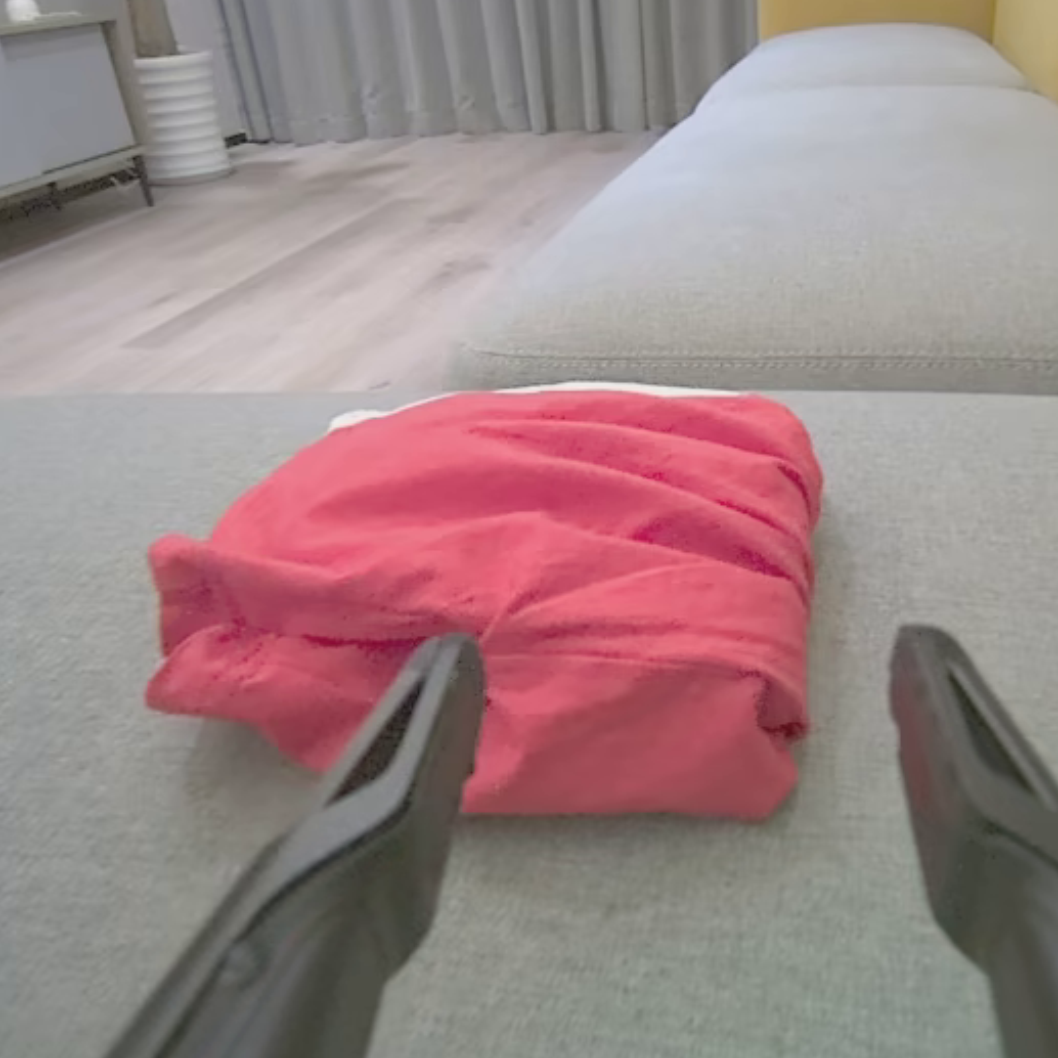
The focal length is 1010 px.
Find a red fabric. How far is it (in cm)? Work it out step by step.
Pixel: (565, 524)
Edges: (159, 595), (808, 607)
Apparent size = √((808 - 159)² + (607 - 595)²) = 649 px
Actual size ≈ 15.6 cm
Depth = focal length · actual size / apparent size = 1010 · 15.6 / 649 = 24.3 cm
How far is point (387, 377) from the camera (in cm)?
161.3
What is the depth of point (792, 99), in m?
1.34
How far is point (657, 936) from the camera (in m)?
0.20
